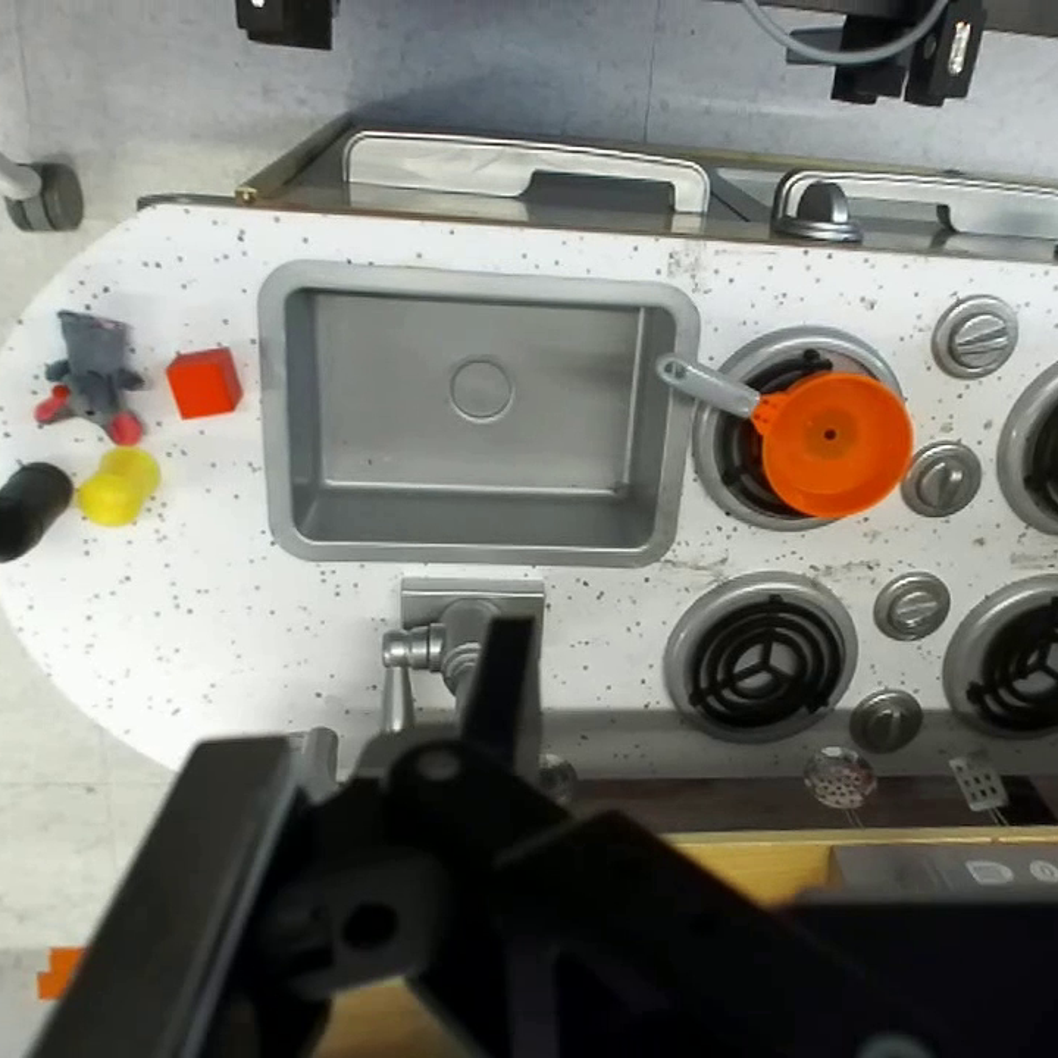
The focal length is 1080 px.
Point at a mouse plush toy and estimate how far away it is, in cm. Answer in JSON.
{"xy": [94, 365], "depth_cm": 57.4}
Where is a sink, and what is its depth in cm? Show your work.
Position in the image: (478, 551)
Endpoints: (265, 410), (685, 424)
Span in the image = √((685 − 265)² + (424 − 410)²) = 420 px
Physical span ≈ 24.6 cm
Distance from the camera = focal length × physical span / span in the image = 1080 × 24.6 / 420 = 63.3 cm
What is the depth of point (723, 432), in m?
0.657
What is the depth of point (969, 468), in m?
0.687
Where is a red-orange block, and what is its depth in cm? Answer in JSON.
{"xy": [203, 384], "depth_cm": 58.1}
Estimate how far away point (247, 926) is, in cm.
9.0
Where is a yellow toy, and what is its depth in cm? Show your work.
Position in the image: (119, 487)
Endpoints: (92, 522), (148, 455)
Span in the image = √((148 − 92)² + (522 − 455)²) = 87 px
Physical span ≈ 4.8 cm
Distance from the camera = focal length × physical span / span in the image = 1080 × 4.8 / 87 = 59.6 cm
